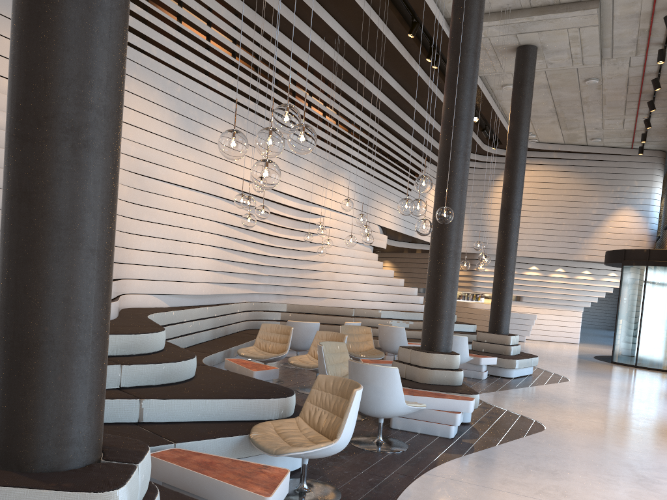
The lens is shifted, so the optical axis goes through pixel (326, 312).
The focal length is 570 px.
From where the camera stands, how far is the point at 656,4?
8956mm

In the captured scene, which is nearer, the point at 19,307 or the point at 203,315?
the point at 19,307

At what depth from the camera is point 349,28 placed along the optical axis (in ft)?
32.3

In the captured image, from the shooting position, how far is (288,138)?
3176 mm

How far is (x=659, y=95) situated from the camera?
12756 millimetres

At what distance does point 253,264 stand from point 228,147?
7211mm

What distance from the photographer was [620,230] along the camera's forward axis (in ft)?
57.3

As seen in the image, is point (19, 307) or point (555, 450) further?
point (555, 450)

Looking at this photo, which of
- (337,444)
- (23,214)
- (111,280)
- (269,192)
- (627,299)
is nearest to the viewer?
(23,214)

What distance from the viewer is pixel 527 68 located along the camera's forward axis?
10.4 meters

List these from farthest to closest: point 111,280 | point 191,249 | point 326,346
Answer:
1. point 191,249
2. point 326,346
3. point 111,280

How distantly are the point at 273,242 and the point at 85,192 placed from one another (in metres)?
8.61

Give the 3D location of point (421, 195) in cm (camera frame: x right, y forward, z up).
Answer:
(274, 1669, 339)

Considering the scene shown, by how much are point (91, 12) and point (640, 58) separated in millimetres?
11938

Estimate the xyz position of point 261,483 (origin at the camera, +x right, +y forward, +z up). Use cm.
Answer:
(-34, 298, -89)

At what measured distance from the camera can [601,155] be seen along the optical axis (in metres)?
17.4

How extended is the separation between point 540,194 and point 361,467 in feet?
51.5

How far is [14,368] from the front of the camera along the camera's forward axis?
193 centimetres

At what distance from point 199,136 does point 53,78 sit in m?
6.21

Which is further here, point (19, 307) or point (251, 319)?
point (251, 319)

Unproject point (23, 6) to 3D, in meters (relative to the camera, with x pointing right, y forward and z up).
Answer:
(-0.99, 1.88, 1.00)

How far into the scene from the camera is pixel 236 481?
2975 mm

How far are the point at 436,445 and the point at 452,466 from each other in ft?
2.02
